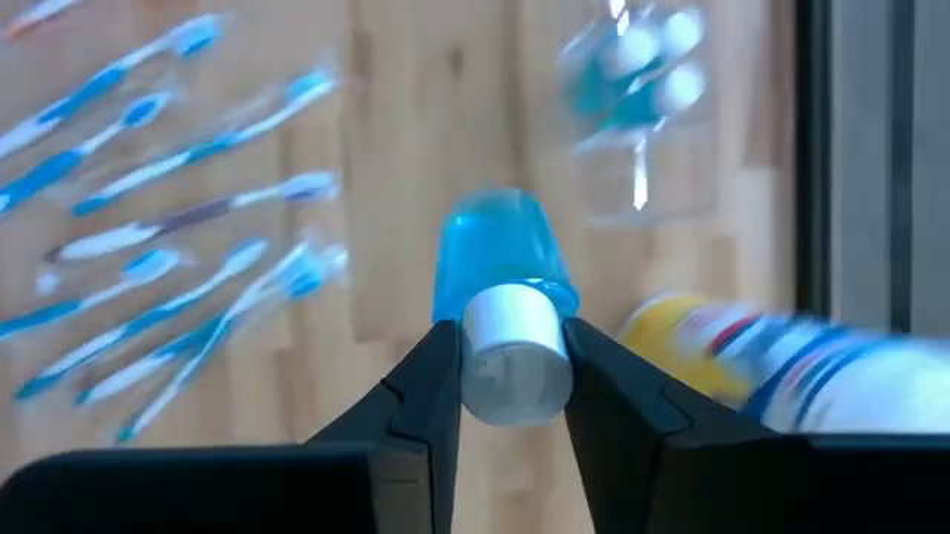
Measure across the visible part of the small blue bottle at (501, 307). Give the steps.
Actual size ~ 3.3 cm
Opposite edges: (434, 307), (576, 307)
Apparent size = 576 - 434 = 142 px
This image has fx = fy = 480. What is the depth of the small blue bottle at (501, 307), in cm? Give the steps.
Depth = focal length * actual size / apparent size = 480 * 3.3 / 142 = 11.2 cm
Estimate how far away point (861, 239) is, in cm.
40.6
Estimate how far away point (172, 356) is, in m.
0.33
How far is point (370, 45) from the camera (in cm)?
33.2
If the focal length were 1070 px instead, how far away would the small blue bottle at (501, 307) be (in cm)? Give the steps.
Depth = focal length * actual size / apparent size = 1070 * 3.3 / 142 = 24.9 cm
